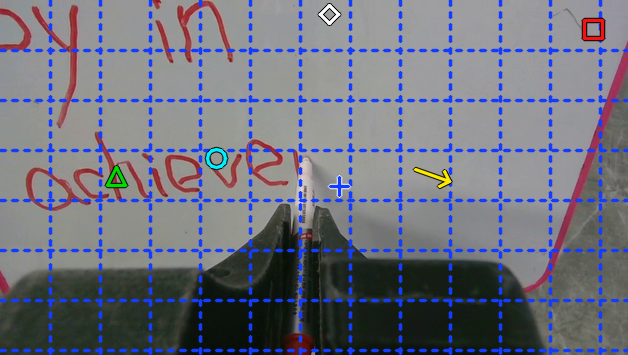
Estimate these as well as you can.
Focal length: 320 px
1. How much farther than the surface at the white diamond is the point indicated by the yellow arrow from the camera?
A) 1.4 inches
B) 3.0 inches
A) 1.4 inches
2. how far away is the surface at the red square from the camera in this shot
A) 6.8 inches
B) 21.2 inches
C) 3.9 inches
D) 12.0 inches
A) 6.8 inches
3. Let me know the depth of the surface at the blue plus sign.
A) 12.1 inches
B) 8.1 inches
B) 8.1 inches
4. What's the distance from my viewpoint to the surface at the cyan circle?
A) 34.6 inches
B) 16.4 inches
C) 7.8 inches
C) 7.8 inches
